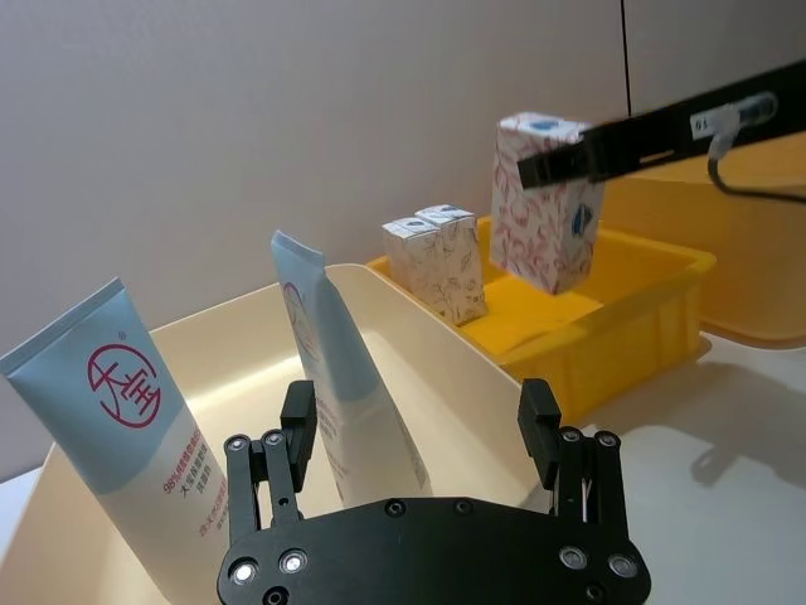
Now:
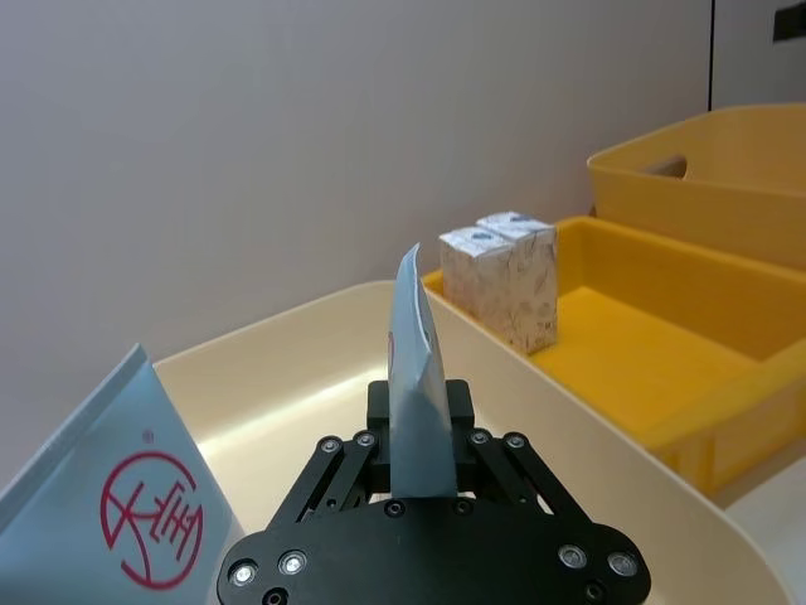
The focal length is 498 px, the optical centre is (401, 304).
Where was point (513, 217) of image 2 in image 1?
[444, 208]
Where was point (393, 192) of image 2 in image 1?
[344, 189]
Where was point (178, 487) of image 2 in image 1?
[143, 372]
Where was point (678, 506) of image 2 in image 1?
[512, 399]
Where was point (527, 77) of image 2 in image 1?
[458, 91]
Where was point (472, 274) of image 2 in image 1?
[405, 254]
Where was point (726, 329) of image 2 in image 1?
[618, 296]
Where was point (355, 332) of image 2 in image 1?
hidden
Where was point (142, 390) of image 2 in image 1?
[119, 306]
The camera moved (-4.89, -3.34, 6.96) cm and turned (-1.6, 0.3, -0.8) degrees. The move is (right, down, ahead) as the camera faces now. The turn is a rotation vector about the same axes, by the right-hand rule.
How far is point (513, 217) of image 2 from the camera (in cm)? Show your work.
Same point in image 1: (444, 208)
Lens distortion: small
With the camera's turn undone = (444, 208) rotated by (1.6, -0.3, 0.8) degrees = (443, 194)
Parallax in x = 443 - 513 = -70 px
Pixels from centre = 443 - 401 = 42 px
Depth = (focal length * move right - pixels from centre * move ahead) / parallax = (498 * (-4.89) - 42 * 6.96) / (-70) = (-2435.22 - 292.32) / (-70) = -2727.54 / (-70) = 39.0 cm
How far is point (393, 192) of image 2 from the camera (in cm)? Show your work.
Same point in image 1: (344, 189)
Lens distortion: small
With the camera's turn undone = (344, 189) rotated by (1.6, -0.3, 0.8) degrees = (343, 173)
Parallax in x = 343 - 393 = -50 px
Pixels from centre = 343 - 401 = -58 px
Depth = (focal length * move right - pixels from centre * move ahead) / parallax = (498 * (-4.89) - (-58) * 6.96) / (-50) = (-2435.22 - (-403.68)) / (-50) = -2031.54 / (-50) = 40.6 cm
